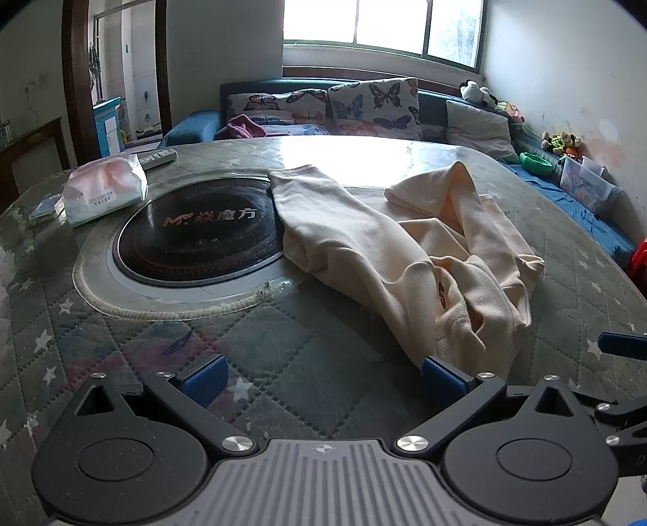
The round black cooktop at (198,230) vs the cream garment at (387,259), which is nearer the lens?
Answer:
the cream garment
Point (204,179) vs the tissue pack at (105,189): how much deeper into the scene is the first? Use mm.
Answer:
112 mm
What's the range from the camera to the quilted table at (282,364)? Use mm.
Answer:
191 mm
So how far away from us is point (460,171) in this picture? Use mm.
Answer:
318 mm
Distance of point (331,30) from the lens? Use mm.
Answer:
2007 mm
